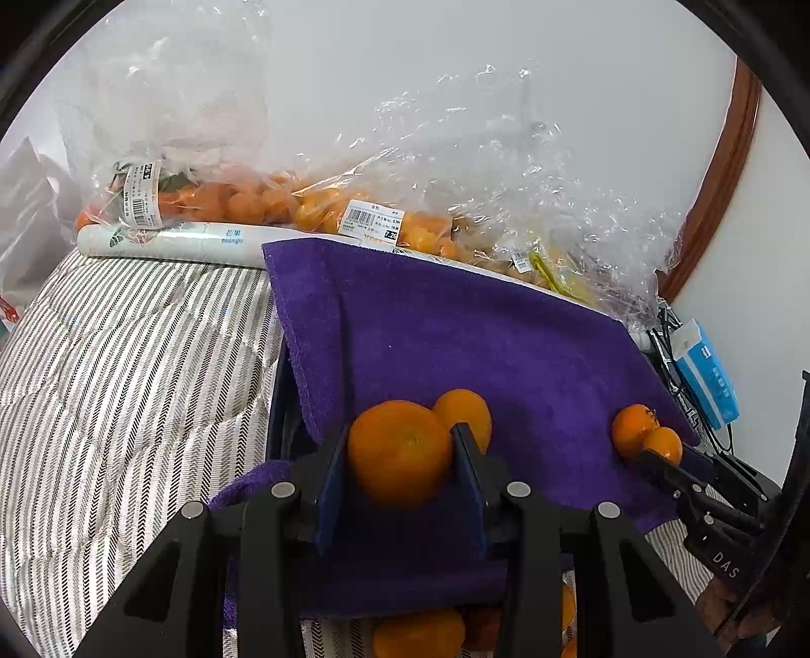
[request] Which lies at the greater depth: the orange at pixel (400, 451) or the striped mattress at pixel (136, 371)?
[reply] The striped mattress.
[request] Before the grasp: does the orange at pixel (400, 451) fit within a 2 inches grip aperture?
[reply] Yes.
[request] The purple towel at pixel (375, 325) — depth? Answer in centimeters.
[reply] 20.6 centimeters.
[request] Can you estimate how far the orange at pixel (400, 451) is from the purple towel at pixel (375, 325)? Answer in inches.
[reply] 4.7 inches.
